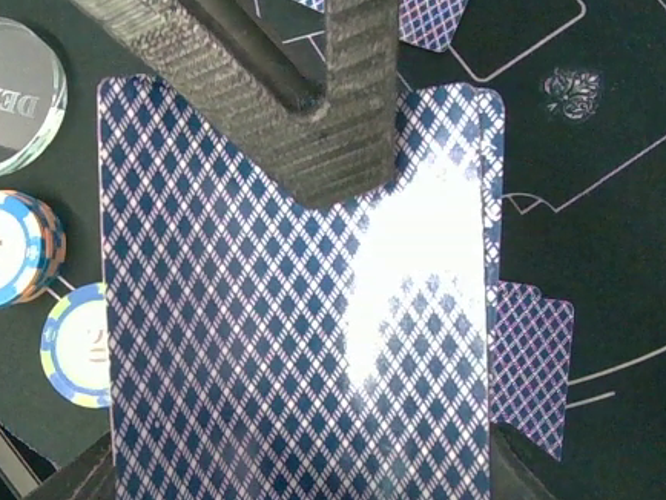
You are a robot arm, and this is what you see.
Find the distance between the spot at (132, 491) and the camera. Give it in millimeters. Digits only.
81
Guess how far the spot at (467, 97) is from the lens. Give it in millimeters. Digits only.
88
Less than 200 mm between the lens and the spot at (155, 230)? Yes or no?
Yes
